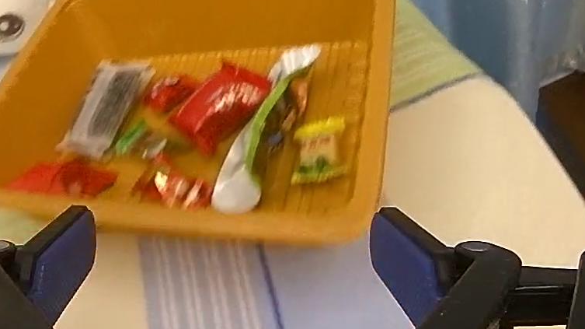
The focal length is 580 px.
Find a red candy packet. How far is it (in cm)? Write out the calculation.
Position in the image: (228, 99)
Endpoints: (190, 138), (252, 71)
Size in the image = sqrt((252 - 190)^2 + (138 - 71)^2) = 91 px
Real size: about 5.8 cm
Depth = focal length * real size / size in the image = 580 * 5.8 / 91 = 37.0 cm
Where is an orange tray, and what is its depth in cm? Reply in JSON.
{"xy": [189, 19], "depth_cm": 43.8}
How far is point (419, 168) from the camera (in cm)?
32.1
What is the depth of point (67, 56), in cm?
44.8
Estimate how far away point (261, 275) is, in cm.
30.6
